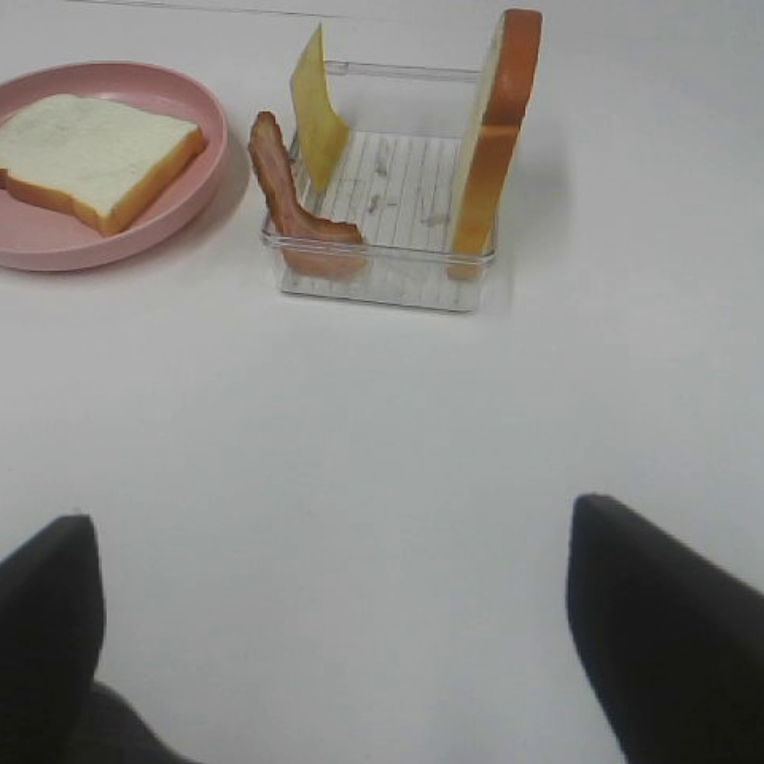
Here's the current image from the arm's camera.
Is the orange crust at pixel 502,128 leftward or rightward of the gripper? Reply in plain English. Right for the orange crust at pixel 502,128.
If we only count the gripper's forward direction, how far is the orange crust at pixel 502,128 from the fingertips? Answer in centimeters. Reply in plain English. 31.9 centimetres from the fingertips.
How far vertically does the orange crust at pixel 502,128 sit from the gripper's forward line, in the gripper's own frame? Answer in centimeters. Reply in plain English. I'd say 3.4 centimetres up.
